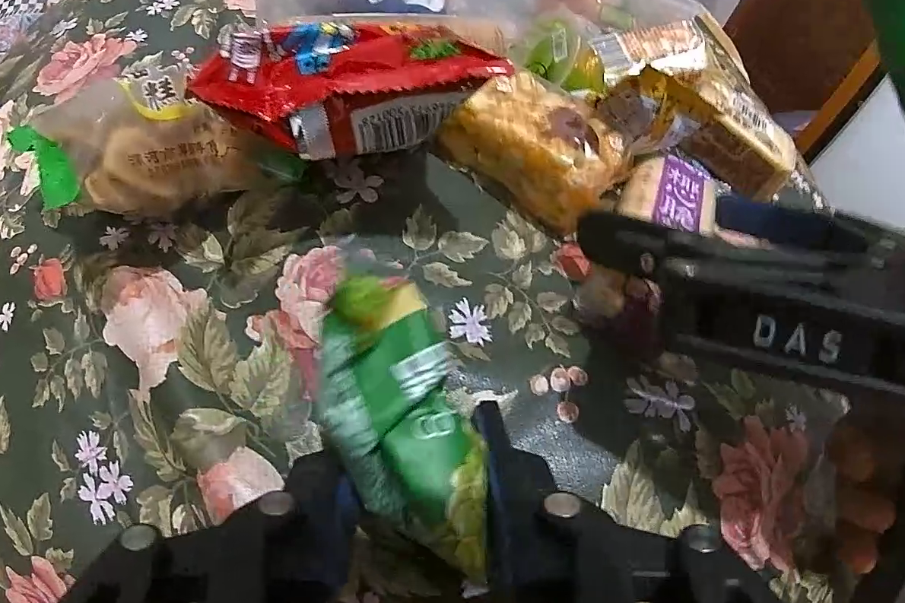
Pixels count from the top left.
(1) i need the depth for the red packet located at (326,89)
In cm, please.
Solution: 11cm.
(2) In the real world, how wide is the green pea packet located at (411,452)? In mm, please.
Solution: 26mm.
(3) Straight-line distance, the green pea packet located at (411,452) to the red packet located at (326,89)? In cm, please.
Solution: 9cm.
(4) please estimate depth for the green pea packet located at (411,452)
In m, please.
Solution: 0.09m.
